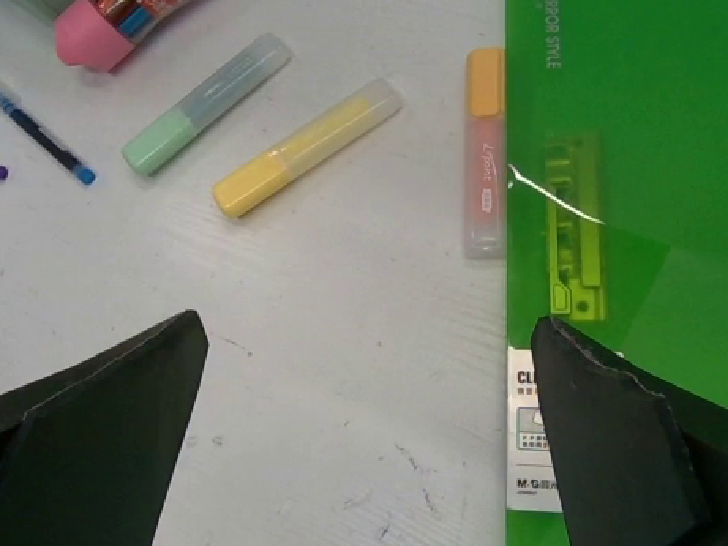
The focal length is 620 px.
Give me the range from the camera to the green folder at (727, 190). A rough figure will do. 11 inches.
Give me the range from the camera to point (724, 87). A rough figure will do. 12 inches.
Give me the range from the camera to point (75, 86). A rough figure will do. 17 inches.
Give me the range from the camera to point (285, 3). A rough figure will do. 16 inches.
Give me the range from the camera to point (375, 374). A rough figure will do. 13 inches.
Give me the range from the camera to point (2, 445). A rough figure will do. 3 inches.
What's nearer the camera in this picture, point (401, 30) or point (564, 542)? Point (564, 542).
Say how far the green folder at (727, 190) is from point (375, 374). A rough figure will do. 8 inches.
